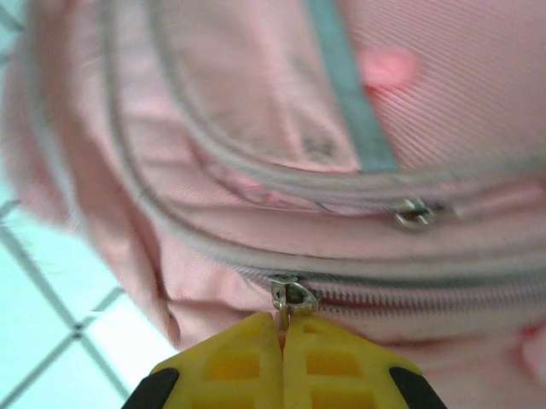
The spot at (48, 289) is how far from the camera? 0.212 m
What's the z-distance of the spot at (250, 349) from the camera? 0.071 m
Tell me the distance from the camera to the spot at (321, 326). 0.081 m
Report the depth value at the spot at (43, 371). 0.202 m
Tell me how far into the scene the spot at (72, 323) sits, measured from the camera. 0.206 m
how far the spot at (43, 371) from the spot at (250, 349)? 0.200 m
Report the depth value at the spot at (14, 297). 0.214 m
